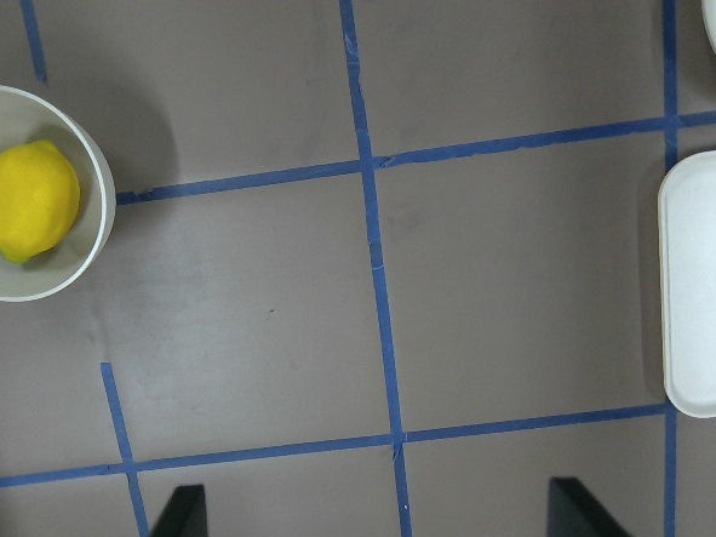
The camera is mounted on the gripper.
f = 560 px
The lemon @ 29,190 left of the gripper? Return a boolean.
True

Is the shallow white plate @ 688,188 positioned to the left or right of the gripper in this frame?
Right.

Depth of the shallow white plate @ 688,188 from the viewer? Give it in centimeters.
44.2 cm.

wrist camera vertical offset from the gripper's centerline to the lemon @ 29,190
Give it in centimeters.
Up: 10.2 cm.

